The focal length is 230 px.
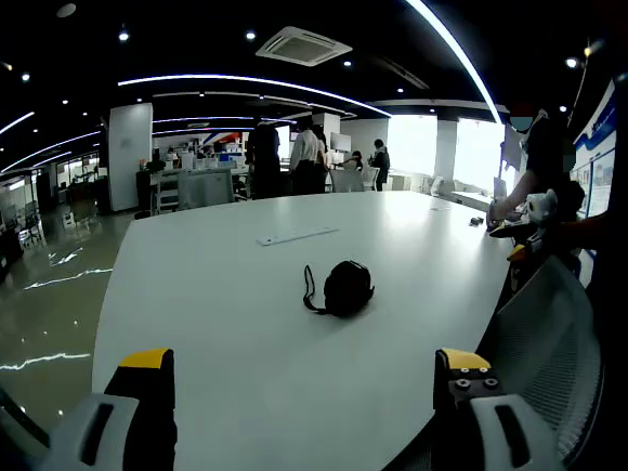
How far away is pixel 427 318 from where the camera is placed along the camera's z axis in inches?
13.99

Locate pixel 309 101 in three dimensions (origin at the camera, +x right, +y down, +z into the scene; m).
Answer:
(-0.126, -3.521, 5.199)

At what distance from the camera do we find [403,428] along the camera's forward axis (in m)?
0.171

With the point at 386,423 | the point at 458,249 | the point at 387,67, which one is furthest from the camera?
the point at 387,67

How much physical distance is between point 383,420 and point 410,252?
0.512 meters

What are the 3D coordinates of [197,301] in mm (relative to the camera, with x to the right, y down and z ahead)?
(-222, 123, 377)

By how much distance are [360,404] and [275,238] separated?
0.547 metres

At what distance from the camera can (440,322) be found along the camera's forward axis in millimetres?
345

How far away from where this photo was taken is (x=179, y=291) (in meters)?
0.399

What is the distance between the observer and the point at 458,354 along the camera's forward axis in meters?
0.083

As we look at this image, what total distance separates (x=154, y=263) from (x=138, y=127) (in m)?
4.805

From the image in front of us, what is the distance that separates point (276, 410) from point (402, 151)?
6.196m

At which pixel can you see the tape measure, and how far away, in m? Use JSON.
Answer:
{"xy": [347, 288], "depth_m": 0.393}

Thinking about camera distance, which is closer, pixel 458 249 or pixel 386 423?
pixel 386 423

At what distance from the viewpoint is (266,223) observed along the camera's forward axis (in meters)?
0.830

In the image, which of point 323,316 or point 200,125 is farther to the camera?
point 200,125

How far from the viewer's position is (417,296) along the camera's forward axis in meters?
0.425

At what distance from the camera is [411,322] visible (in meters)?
0.352
